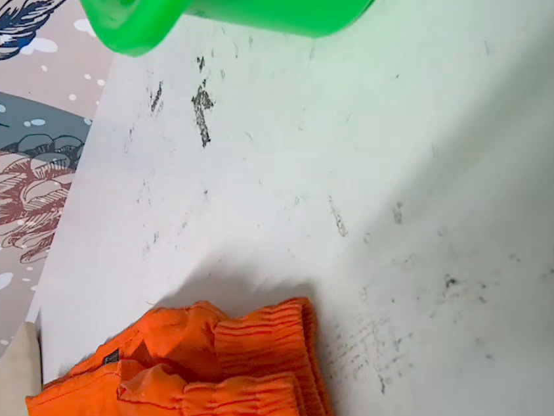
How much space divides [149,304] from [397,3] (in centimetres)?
27.6

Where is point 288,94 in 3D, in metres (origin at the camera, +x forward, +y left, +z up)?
(0.242, -0.007, 0.055)

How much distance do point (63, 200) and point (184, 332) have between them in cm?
54.8

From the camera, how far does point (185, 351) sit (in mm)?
219

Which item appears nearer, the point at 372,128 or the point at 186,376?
the point at 372,128

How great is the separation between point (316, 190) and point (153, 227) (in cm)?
20.0

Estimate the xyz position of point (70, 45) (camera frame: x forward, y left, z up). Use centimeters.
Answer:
(53.8, 23.7, 17.3)

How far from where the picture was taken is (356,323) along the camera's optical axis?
183mm

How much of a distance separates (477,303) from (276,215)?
0.388 feet

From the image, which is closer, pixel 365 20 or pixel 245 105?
pixel 365 20

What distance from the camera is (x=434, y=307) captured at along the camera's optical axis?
154mm

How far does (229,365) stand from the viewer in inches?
8.15

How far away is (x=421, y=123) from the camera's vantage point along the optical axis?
0.559ft

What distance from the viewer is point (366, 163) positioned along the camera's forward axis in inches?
7.48

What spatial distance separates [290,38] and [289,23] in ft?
0.191

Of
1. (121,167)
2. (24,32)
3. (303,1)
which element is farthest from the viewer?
(24,32)

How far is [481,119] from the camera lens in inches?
5.94

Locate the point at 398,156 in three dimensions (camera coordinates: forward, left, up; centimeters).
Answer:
(17.7, -4.9, 1.8)

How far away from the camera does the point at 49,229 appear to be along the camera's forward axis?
72.1 cm

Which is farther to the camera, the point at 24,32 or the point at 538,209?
the point at 24,32

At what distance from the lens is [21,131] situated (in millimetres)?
596

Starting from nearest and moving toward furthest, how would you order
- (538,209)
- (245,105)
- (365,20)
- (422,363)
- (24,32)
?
(538,209) → (422,363) → (365,20) → (245,105) → (24,32)

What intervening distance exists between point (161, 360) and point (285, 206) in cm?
9.8
